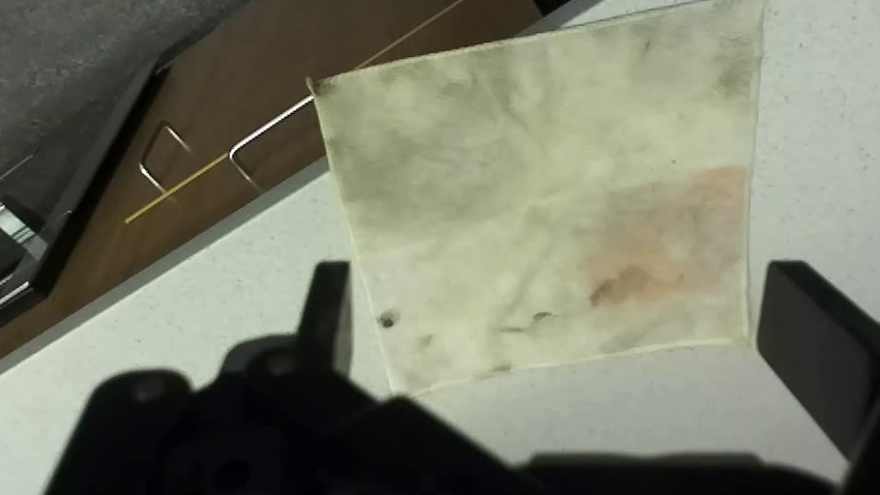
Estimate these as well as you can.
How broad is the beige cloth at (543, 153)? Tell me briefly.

Approximately 289 mm.

